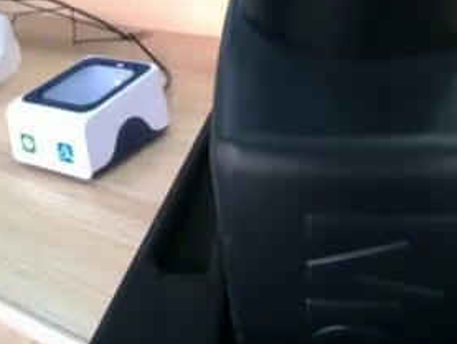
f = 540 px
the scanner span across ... 150 millimeters
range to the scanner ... 450 millimeters
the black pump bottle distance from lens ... 56 millimeters
